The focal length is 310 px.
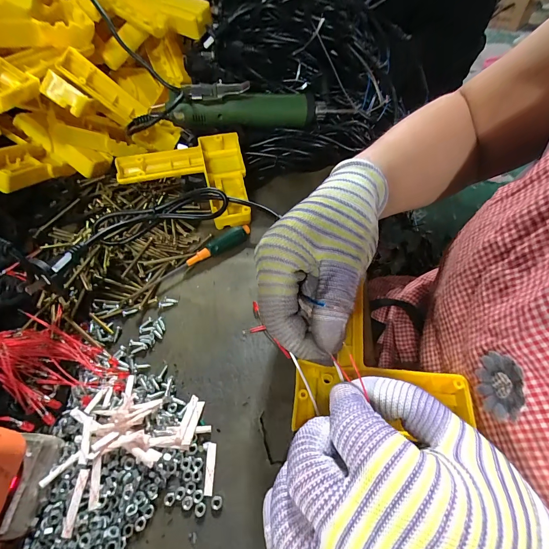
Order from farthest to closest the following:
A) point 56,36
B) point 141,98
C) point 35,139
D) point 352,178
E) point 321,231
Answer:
point 141,98 > point 35,139 > point 56,36 > point 352,178 > point 321,231

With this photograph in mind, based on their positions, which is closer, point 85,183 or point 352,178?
point 352,178

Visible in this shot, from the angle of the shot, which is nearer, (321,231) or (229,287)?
(321,231)

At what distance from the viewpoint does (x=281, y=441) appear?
0.22 metres

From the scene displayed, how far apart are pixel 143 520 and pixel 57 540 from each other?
0.153ft

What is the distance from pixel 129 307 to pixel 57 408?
0.10 m

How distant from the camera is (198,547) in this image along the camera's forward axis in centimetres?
18.8

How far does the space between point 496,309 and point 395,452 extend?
0.412ft

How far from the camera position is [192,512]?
19.7 centimetres

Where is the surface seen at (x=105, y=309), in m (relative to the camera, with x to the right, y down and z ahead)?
(-0.161, 0.033, 0.295)

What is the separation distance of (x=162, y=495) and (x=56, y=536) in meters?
0.06

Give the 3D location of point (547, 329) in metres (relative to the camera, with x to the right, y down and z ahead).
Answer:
(0.138, 0.028, 0.158)

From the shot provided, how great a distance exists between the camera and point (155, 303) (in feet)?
0.97

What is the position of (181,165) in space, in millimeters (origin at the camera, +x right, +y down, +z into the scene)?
(-110, -130, 370)

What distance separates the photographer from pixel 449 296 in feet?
0.78

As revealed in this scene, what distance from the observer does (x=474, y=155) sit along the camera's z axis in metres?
0.30

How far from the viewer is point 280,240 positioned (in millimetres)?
188

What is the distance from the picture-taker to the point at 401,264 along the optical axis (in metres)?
0.53

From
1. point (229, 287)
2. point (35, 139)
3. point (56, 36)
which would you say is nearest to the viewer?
point (229, 287)

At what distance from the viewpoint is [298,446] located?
0.14m

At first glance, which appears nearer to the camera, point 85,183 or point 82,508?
point 82,508

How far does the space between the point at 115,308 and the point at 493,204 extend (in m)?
0.34
